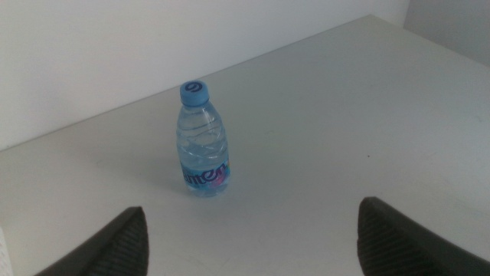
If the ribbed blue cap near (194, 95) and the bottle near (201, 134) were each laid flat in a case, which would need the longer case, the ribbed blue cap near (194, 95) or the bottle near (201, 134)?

The bottle

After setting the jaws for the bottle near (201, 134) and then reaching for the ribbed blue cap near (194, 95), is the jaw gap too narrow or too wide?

Too wide

